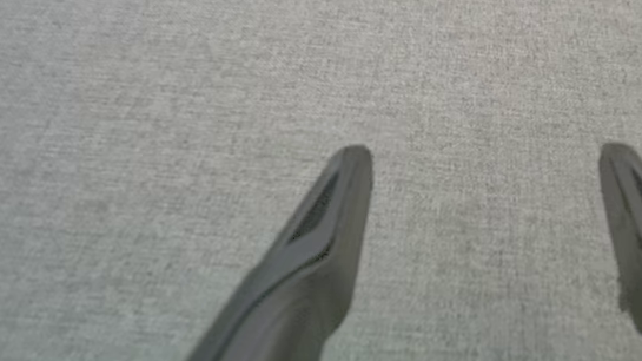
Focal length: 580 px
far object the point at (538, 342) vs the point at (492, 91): The point at (492, 91).
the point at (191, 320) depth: 13.0cm.
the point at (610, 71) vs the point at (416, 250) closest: The point at (416, 250).
